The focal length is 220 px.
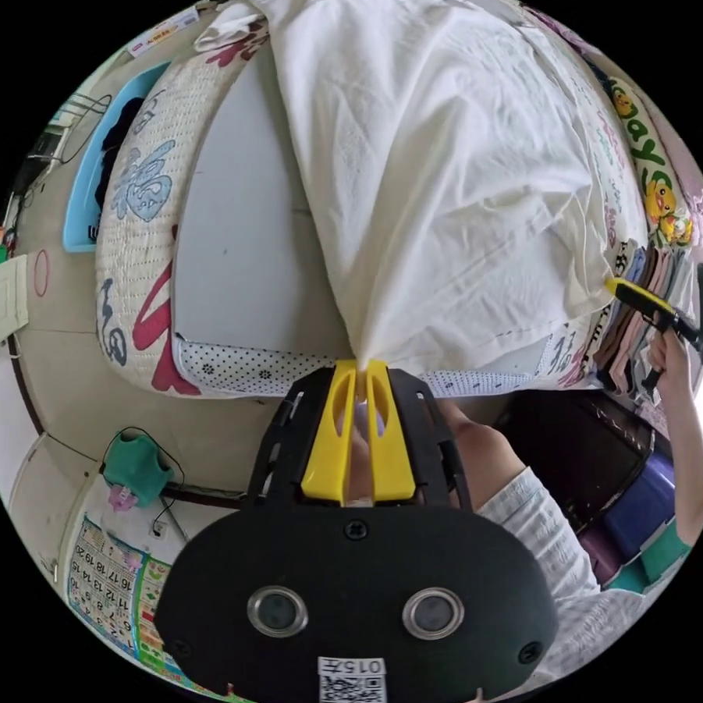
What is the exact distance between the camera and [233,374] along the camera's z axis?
0.172 m

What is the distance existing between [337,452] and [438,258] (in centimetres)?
16.8

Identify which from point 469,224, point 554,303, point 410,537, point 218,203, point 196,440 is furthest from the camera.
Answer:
point 196,440

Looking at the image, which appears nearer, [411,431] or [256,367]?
[411,431]

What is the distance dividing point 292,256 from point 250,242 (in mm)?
33

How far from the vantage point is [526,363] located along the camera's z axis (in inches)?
10.13

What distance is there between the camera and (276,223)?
0.442ft

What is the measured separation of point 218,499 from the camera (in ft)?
2.817

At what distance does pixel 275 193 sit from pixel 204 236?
0.059 m

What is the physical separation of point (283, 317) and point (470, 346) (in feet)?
0.592

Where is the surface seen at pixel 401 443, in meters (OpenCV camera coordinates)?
(0.018, 0.033, 0.073)

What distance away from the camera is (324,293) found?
16.1 cm

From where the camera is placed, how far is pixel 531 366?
264mm

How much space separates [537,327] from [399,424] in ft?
0.902

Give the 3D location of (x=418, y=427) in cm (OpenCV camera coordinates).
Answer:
(2.6, 2.9, 7.8)

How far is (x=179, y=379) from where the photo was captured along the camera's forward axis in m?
0.171

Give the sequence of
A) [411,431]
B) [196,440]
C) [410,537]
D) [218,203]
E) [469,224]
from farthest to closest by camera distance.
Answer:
[196,440] > [469,224] > [218,203] > [411,431] > [410,537]

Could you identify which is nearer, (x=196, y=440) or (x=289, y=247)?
(x=289, y=247)

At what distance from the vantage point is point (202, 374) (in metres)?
0.163

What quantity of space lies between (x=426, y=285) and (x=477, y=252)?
0.066m

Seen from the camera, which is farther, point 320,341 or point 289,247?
point 320,341

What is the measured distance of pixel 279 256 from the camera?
144 millimetres

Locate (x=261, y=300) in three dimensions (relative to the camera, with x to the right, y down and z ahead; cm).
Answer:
(-6.6, -3.7, 15.3)
